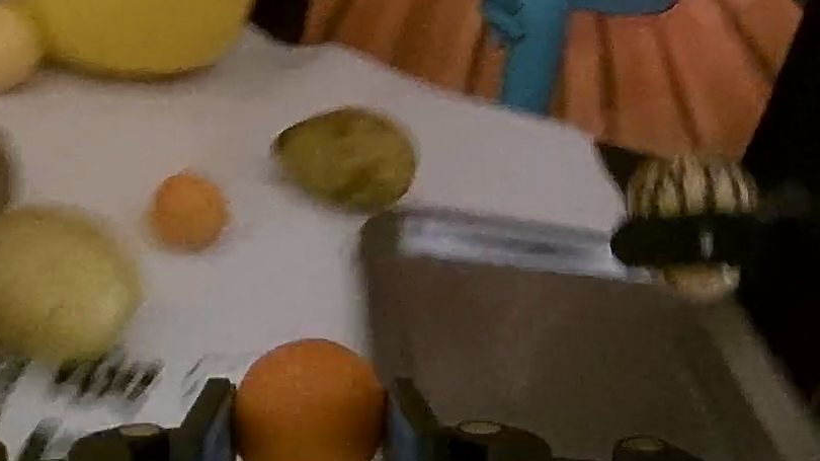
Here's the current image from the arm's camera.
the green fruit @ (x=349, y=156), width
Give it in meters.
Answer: 0.051 m
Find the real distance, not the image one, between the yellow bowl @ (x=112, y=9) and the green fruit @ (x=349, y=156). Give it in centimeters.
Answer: 18.2 cm
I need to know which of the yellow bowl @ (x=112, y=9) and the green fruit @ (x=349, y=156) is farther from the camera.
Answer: the yellow bowl
